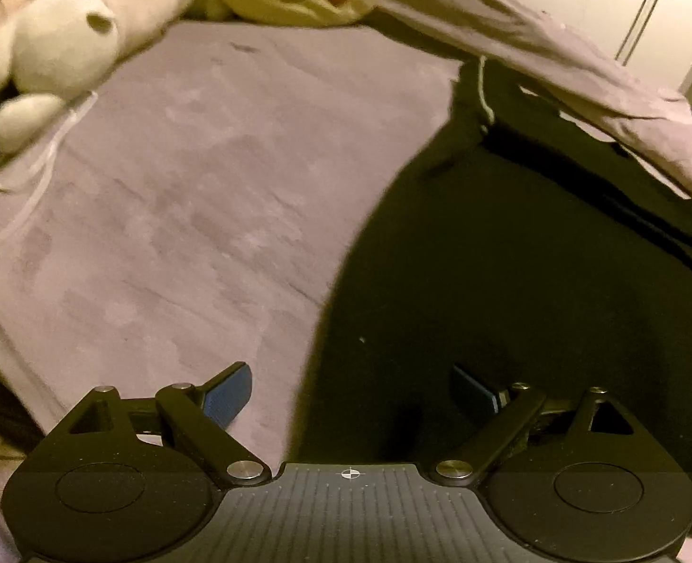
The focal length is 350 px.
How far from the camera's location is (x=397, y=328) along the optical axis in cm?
18.8

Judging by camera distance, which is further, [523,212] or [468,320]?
[523,212]

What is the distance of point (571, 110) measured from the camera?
1.727ft

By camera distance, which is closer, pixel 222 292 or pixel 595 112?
pixel 222 292

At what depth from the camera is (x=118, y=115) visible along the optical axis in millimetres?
277

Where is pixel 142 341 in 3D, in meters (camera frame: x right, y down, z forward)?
(-0.115, 0.033, 0.173)

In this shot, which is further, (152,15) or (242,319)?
(152,15)

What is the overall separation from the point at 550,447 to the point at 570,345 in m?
0.18

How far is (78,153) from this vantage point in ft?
0.79

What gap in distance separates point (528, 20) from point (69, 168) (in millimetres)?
736

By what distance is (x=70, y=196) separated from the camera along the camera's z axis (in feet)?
0.70

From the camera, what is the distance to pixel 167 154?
0.25 metres

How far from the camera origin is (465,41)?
0.51 metres

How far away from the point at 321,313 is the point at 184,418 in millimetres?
131

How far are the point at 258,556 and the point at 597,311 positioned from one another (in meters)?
0.28

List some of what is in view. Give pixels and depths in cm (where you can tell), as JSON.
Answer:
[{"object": "black knit garment", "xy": [513, 276], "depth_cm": 22.3}, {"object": "white cable", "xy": [47, 168]}, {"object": "purple bed cover", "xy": [182, 204], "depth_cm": 23.0}, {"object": "rolled purple duvet", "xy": [561, 71], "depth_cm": 48.9}, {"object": "white plush toy", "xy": [64, 43]}]

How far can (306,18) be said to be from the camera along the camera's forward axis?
485 mm

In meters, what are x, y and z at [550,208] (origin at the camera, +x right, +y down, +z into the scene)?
(0.189, -0.069, 0.283)
